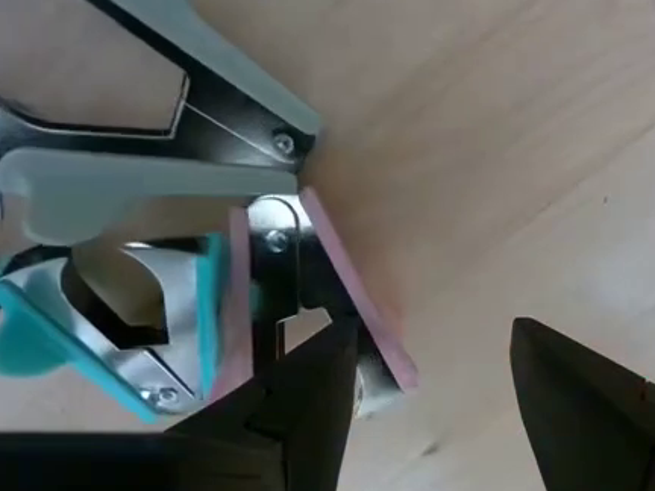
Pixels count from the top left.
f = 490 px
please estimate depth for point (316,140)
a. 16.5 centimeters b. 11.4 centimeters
b. 11.4 centimeters
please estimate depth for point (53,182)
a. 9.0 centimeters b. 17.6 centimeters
a. 9.0 centimeters
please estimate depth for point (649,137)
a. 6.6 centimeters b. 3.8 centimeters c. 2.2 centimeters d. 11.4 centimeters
d. 11.4 centimeters
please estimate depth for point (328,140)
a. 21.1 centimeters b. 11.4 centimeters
b. 11.4 centimeters
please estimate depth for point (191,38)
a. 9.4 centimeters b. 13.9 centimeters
a. 9.4 centimeters
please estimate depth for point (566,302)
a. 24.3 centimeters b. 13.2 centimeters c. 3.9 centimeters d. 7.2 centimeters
b. 13.2 centimeters
